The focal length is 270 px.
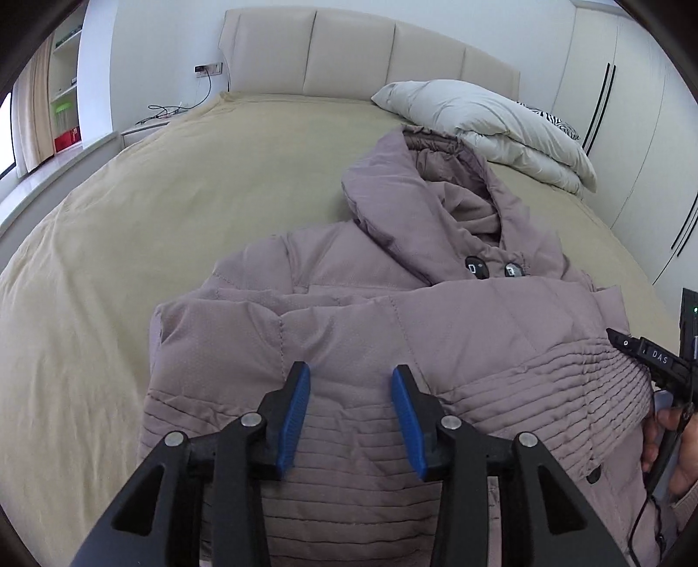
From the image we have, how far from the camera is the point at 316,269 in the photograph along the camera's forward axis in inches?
7.39

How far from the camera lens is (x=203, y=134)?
0.510 m

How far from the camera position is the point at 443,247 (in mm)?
208

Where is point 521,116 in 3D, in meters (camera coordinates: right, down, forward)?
(0.584, -0.630, 0.603)

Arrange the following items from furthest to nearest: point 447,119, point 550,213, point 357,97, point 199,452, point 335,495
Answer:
point 357,97 → point 447,119 → point 550,213 → point 335,495 → point 199,452

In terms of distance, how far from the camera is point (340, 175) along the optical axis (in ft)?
1.280

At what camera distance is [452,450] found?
64mm

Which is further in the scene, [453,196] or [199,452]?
[453,196]

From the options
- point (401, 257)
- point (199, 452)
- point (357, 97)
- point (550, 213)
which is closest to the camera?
point (199, 452)

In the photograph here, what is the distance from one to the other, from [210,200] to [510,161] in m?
0.912

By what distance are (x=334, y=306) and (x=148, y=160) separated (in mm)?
558

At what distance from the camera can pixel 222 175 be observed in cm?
34.1

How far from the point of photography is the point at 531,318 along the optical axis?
151mm

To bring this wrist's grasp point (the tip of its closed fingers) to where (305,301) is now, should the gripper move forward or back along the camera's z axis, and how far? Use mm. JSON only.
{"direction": "forward", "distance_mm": 26}

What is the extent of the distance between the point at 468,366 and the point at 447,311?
35 millimetres

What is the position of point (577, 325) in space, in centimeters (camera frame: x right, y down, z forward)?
(17.5, 1.8, 15.0)

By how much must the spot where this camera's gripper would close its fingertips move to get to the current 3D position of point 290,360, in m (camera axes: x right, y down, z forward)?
(-0.028, -0.006, -0.006)

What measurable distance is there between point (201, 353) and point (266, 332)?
0.115ft

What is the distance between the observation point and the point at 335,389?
0.398ft

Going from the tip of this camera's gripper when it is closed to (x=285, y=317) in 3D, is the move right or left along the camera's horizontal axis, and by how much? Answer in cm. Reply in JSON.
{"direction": "left", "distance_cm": 3.4}

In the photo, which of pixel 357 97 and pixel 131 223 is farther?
pixel 357 97

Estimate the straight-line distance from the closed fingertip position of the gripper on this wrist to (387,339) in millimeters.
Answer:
25

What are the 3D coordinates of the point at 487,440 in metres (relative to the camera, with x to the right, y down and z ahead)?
(0.044, 0.044, 0.069)

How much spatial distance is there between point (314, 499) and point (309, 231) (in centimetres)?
19.0

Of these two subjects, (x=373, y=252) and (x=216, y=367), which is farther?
(x=373, y=252)

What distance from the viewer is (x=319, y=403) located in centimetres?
11.7

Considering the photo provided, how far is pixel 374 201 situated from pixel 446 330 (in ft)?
0.463
